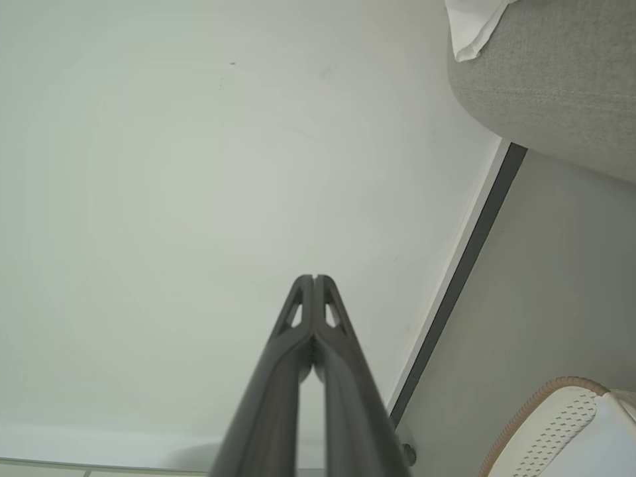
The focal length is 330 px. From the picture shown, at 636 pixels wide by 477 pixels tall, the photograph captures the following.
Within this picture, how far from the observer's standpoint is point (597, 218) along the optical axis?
1.652ft

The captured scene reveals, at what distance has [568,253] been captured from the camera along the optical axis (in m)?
0.546

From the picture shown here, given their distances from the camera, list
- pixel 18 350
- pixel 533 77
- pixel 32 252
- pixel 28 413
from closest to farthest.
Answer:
1. pixel 533 77
2. pixel 32 252
3. pixel 18 350
4. pixel 28 413

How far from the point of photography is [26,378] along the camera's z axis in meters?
0.834

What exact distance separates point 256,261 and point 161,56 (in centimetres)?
41.9

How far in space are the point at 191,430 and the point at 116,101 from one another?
95.2cm

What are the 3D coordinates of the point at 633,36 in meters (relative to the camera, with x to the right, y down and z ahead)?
(0.161, -0.104, 0.160)

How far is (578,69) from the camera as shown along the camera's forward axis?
0.654 ft

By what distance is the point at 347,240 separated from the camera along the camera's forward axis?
2.396ft

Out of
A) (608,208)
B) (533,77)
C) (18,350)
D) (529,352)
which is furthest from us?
(18,350)

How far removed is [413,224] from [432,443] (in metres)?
0.612

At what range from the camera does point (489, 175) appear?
0.681 m

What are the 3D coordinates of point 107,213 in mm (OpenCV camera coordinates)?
(-435, -51, 663)

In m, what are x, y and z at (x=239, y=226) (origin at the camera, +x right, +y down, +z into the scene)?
(-0.170, -0.026, 0.698)

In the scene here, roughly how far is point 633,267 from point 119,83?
861mm

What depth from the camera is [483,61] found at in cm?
29.6

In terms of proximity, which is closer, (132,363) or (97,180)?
(97,180)

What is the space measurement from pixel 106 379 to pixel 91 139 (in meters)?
0.653

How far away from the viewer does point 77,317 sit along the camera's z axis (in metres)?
0.762

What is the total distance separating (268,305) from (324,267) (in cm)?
17.6

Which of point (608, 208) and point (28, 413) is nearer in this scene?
point (608, 208)

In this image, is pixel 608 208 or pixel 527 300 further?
pixel 527 300

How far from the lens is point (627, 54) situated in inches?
6.50
